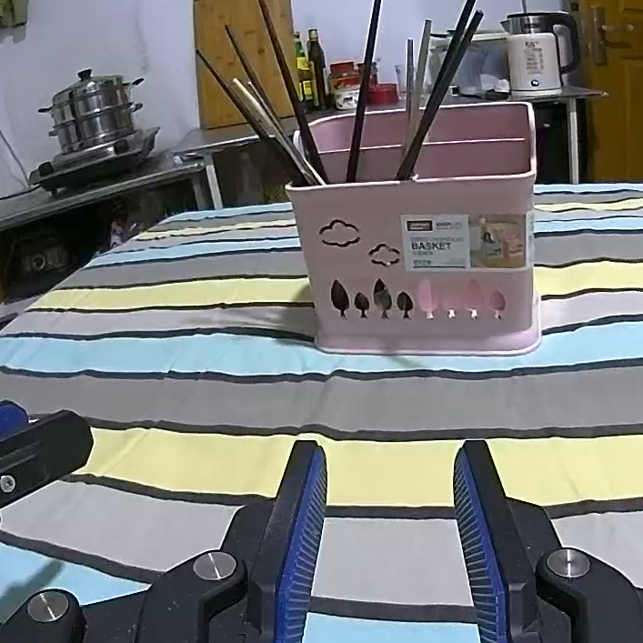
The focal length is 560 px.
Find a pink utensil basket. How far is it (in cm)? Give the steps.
Pixel: (426, 264)
Opposite edges: (299, 234), (532, 227)
Size in the image = √((532 − 299)² + (234 − 227)²) = 233 px
Physical size ≈ 13.8 cm
Distance = focal length × physical size / size in the image = 560 × 13.8 / 233 = 33.2 cm
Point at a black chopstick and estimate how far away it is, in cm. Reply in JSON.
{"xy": [351, 169], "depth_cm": 34.7}
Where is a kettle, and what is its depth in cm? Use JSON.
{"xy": [533, 46], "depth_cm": 134.5}
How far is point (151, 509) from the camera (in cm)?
24.7
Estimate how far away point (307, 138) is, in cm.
34.6
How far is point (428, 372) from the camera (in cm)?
32.4
